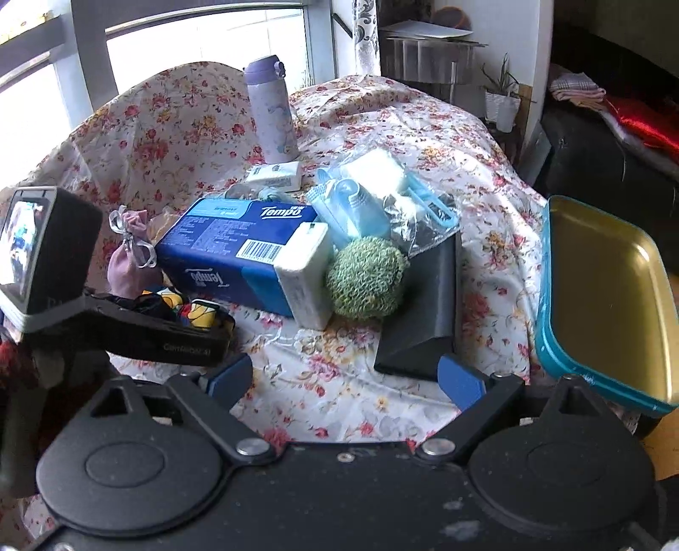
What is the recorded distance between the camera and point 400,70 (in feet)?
2.640

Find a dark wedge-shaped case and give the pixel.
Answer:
(429,305)

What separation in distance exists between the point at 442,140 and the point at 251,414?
1.714ft

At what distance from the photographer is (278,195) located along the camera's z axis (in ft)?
0.973

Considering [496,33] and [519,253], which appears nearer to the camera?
[519,253]

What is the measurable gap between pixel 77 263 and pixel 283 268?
5.33 inches

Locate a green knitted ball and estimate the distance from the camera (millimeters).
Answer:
(365, 277), 211 millimeters

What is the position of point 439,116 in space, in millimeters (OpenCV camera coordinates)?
(208, -365, 621)

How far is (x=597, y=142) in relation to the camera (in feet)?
2.237

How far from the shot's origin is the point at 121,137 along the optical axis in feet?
1.049

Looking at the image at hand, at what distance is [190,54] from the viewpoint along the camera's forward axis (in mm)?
2292

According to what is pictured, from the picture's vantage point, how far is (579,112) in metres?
0.836

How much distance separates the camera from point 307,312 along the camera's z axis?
0.786 feet

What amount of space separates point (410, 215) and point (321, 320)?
0.353ft

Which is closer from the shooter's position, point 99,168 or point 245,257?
point 245,257

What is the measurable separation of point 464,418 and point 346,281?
0.495 ft

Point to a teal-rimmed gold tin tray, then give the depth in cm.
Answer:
(552, 339), 21.0 cm

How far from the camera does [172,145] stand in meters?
0.391

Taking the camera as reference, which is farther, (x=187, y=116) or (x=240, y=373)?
(x=187, y=116)

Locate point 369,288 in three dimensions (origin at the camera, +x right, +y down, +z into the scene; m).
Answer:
(0.016, 0.006, 0.211)
